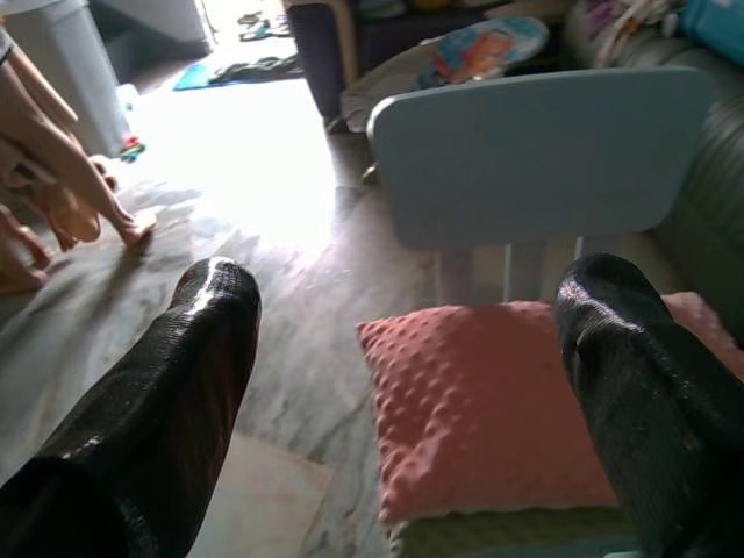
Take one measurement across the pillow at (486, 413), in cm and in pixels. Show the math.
Physical size ~ 22.0 cm
Opposite edges: (474, 307), (498, 509)
Apparent size = sqrt((498 - 474)**2 + (509 - 307)**2) = 203 px
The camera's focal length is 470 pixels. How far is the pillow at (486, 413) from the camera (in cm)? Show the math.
Depth = focal length * physical size / apparent size = 470 * 22.0 / 203 = 50.9 cm
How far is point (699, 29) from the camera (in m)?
1.019
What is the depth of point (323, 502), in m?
0.860
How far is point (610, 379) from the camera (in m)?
0.079
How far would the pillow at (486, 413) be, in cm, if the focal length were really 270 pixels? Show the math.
Depth = focal length * physical size / apparent size = 270 * 22.0 / 203 = 29.3 cm
